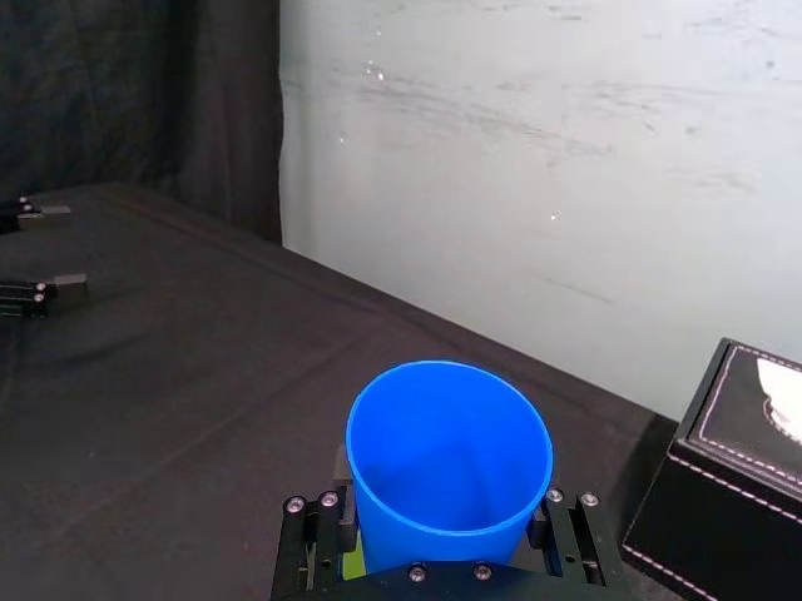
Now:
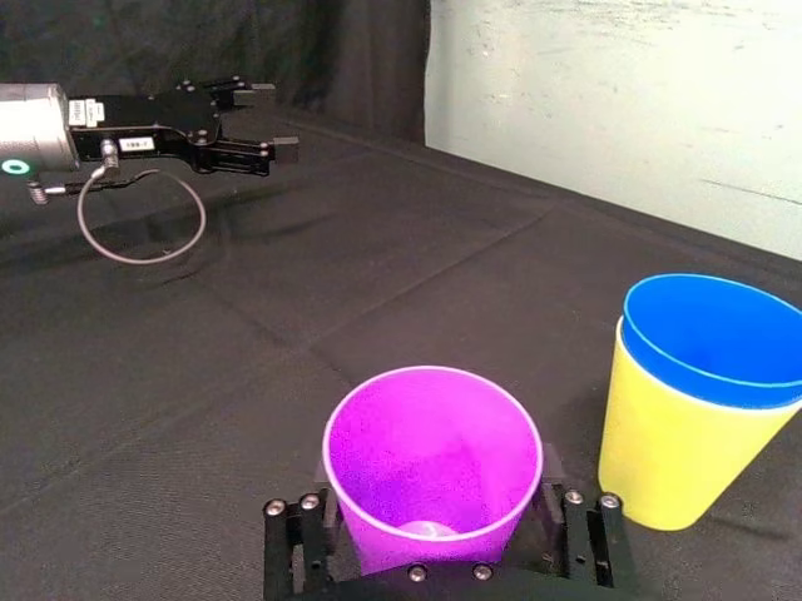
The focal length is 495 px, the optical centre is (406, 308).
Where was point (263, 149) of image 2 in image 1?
[39, 292]
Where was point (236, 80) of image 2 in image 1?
[22, 203]
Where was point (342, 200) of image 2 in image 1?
[164, 314]
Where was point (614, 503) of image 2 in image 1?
on the gripper
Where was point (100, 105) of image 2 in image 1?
out of view
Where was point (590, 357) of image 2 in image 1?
hidden
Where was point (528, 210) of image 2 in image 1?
[355, 327]
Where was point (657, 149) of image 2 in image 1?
[495, 245]
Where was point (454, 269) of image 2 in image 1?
[264, 407]
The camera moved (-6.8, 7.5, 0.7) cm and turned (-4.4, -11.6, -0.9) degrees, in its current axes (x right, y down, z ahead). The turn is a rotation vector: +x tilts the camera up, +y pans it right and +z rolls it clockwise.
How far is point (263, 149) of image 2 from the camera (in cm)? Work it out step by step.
Match in image 1: (39, 292)
Lens distortion: small
Corrected for the turn = (39, 292) rotated by (4.4, 11.6, 0.9) degrees = (175, 253)
Parallax in y = 253 − 149 = 104 px
Pixels from centre = 253 − 308 = -55 px
Depth = (focal length × move down − pixels from centre × move ahead) / parallax = (495 × 7.5 − (-55) × 0.7) / 104 = (3712.5 − (-38.5)) / 104 = 3751 / 104 = 36.1 cm
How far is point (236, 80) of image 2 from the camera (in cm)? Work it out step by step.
Match in image 1: (22, 203)
Lens distortion: small
Corrected for the turn = (22, 203) rotated by (4.4, 11.6, 0.9) degrees = (159, 173)
Parallax in y = 173 − 80 = 93 px
Pixels from centre = 173 − 308 = -135 px
Depth = (focal length × move down − pixels from centre × move ahead) / parallax = (495 × 7.5 − (-135) × 0.7) / 93 = (3712.5 − (-94.5)) / 93 = 3807 / 93 = 40.9 cm
